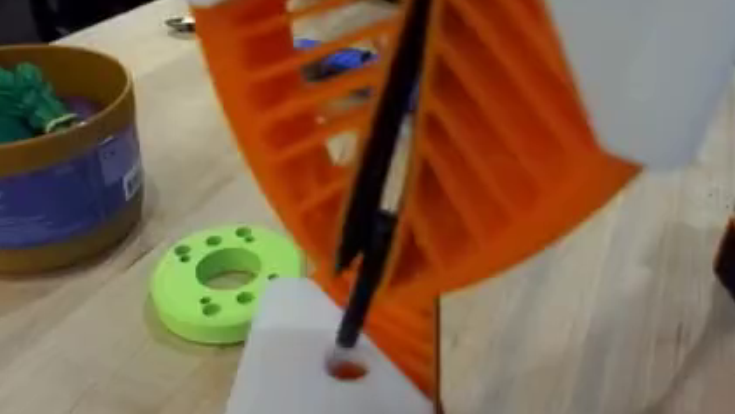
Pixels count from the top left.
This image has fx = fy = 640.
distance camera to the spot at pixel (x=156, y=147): 540 mm.
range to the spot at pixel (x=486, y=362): 359 mm.
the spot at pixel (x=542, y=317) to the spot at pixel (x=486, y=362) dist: 55 mm.
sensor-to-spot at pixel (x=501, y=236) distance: 124 mm.
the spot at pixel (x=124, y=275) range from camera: 417 mm.
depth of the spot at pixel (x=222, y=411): 334 mm.
